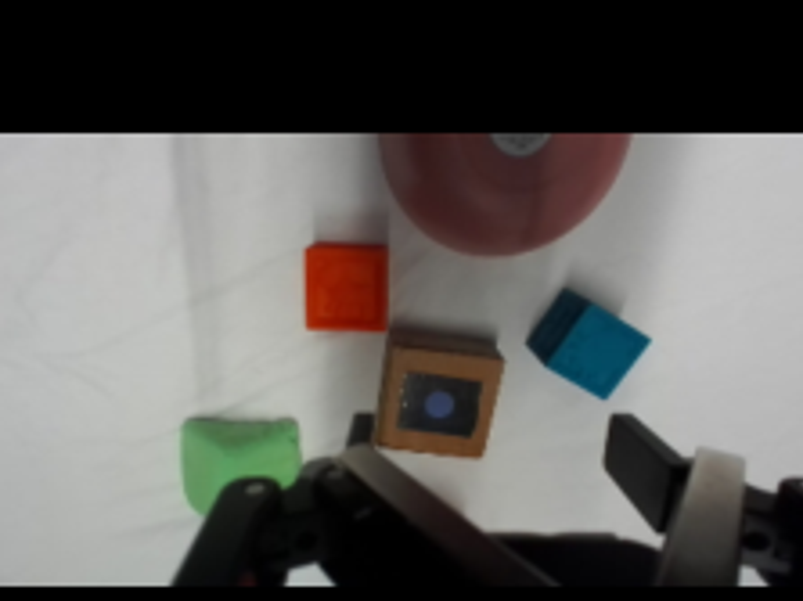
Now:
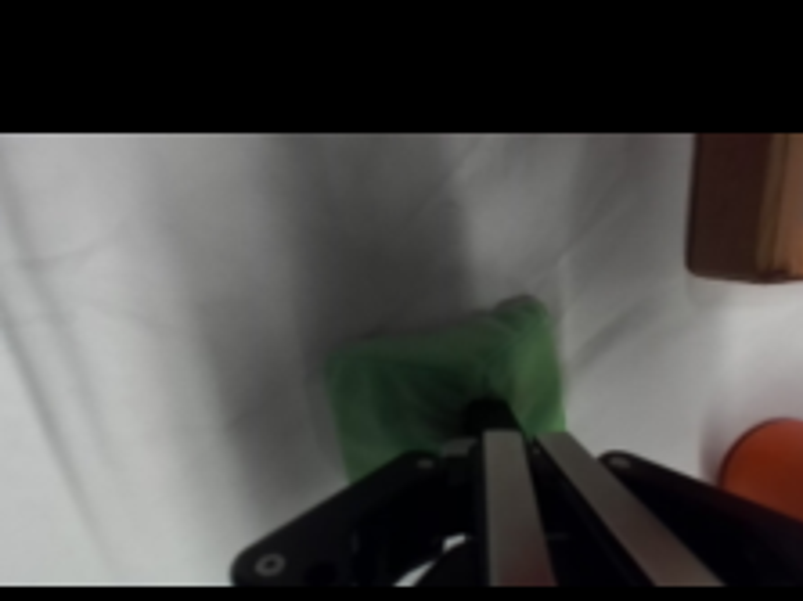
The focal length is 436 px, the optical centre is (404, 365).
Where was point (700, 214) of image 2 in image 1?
[380, 401]
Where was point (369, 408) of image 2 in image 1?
[193, 455]
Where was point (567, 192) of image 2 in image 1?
[316, 376]
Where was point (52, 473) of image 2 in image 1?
[43, 444]
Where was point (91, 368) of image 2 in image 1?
[72, 403]
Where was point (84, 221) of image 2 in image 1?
[82, 342]
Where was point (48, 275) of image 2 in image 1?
[61, 360]
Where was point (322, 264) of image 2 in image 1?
[190, 382]
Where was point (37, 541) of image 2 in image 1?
[29, 473]
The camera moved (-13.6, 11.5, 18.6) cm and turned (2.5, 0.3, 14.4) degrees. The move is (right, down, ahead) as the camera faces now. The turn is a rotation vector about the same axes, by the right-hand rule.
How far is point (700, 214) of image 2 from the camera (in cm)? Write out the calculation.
Same point in image 1: (380, 401)
Lens distortion: small
With the camera's turn undone = (380, 401) rotated by (-2.5, -0.3, -14.4) degrees = (390, 425)
Disparity in x = 390 - 700 = -310 px
Pixels from centre = 390 - 404 = -14 px
Depth = (focal length · move right - pixels from centre · move ahead) / disparity = (436 · (-13.6) - (-14) · 18.6) / (-310) = (-5929.6 - (-260.4)) / (-310) = -5669.2 / (-310) = 18.3 cm
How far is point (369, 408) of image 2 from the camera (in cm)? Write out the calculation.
Same point in image 1: (193, 455)
Lens distortion: small
With the camera's turn undone = (193, 455) rotated by (-2.5, -0.3, -14.4) degrees = (219, 526)
Disparity in x = 219 - 369 = -150 px
Pixels from centre = 219 - 404 = -185 px
Depth = (focal length · move right - pixels from centre · move ahead) / disparity = (436 · (-13.6) - (-185) · 18.6) / (-150) = (-5929.6 - (-3441)) / (-150) = -2488.6 / (-150) = 16.6 cm
